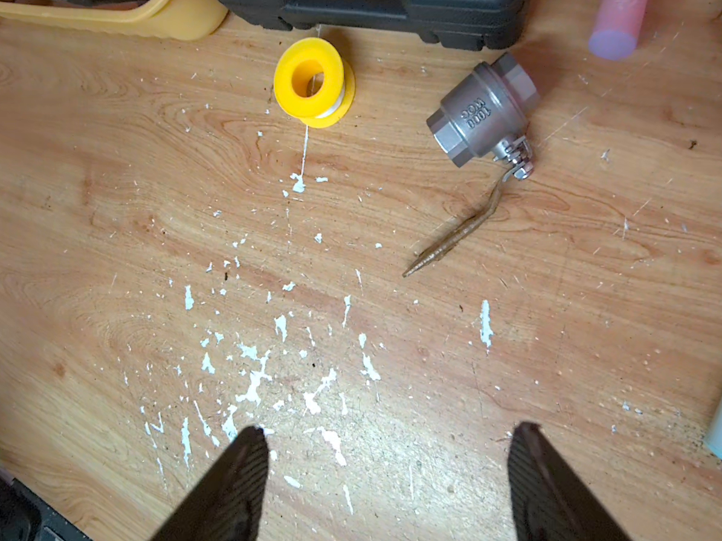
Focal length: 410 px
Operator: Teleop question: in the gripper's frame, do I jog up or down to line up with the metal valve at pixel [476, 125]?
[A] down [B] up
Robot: B
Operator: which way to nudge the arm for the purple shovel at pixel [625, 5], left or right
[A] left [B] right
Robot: B
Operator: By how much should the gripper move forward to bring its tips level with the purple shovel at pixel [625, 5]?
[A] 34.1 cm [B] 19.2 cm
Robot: B
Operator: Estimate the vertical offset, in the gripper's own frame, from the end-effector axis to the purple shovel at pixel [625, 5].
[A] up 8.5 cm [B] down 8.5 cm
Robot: A
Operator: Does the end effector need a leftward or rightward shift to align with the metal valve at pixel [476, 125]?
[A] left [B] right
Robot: B
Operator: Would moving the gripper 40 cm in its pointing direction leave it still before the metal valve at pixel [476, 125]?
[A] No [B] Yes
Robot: A
